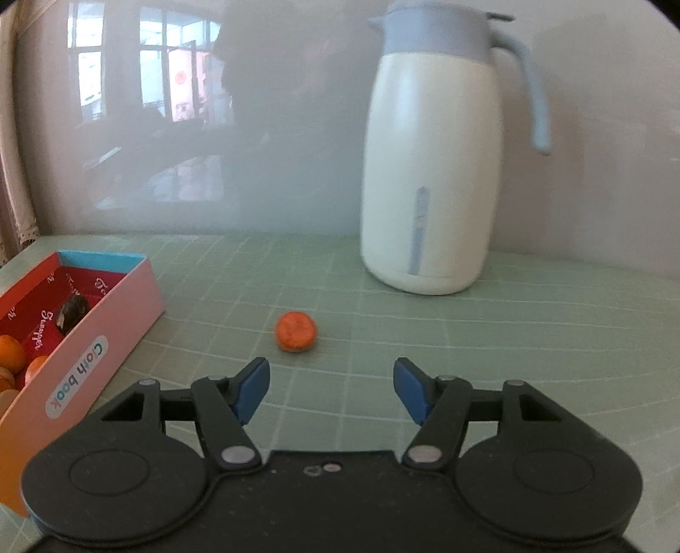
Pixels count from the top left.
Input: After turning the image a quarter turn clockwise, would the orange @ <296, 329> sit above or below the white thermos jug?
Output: Above.
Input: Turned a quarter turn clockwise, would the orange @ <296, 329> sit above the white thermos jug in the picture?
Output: Yes.
